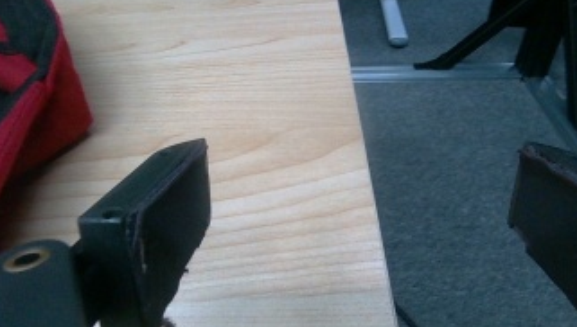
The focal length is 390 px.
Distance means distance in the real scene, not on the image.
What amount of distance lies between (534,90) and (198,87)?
4.174 feet

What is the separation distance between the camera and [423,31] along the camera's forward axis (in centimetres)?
149.2

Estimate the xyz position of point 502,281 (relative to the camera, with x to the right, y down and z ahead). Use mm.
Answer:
(428, 236, 756)

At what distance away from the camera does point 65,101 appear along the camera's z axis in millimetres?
179

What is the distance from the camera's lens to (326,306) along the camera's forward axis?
0.13 m

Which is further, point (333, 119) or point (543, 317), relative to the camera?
point (543, 317)

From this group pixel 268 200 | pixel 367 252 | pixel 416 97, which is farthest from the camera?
pixel 416 97

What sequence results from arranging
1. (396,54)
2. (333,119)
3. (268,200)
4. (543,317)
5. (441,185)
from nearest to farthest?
(268,200) < (333,119) < (543,317) < (441,185) < (396,54)

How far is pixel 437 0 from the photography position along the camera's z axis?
1.69 metres

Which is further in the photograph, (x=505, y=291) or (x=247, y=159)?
(x=505, y=291)

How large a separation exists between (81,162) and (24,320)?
151 mm

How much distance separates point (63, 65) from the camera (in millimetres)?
178

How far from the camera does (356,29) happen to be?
153.6 centimetres

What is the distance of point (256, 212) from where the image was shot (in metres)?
0.16

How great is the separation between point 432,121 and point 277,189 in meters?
1.05

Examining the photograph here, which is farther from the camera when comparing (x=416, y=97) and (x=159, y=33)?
(x=416, y=97)

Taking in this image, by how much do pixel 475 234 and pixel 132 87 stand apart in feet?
2.67

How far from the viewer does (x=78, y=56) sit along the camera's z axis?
26.1 centimetres

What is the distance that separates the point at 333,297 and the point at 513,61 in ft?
4.72

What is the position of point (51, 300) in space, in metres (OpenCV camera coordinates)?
(-0.031, 0.018, 0.054)

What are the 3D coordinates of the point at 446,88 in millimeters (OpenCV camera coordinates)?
(514, -242, 1219)

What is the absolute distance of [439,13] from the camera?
1.60 meters

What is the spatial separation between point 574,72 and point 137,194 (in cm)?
127.8
